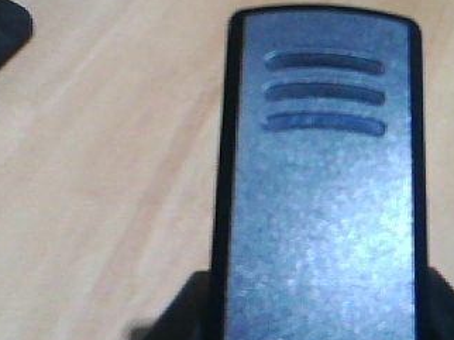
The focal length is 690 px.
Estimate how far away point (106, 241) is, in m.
0.30
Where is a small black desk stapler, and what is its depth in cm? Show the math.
Location: (316, 257)
Edges: (214, 253), (419, 270)
Span in the image = sqrt((419 - 214)^2 + (270 - 253)^2) = 206 px
Physical span: about 2.9 cm
Distance from the camera = focal length * physical span / span in the image = 690 * 2.9 / 206 = 9.7 cm
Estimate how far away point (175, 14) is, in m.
0.40
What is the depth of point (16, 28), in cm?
35.6
